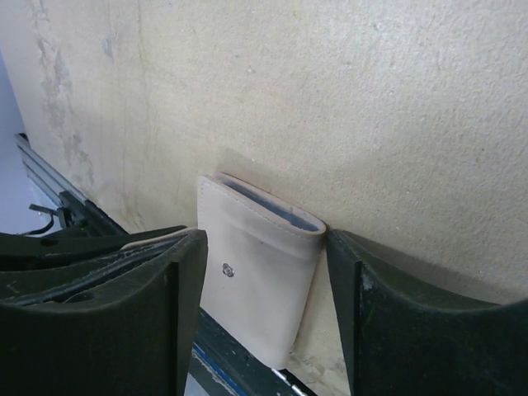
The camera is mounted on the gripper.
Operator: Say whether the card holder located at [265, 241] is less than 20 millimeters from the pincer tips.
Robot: yes
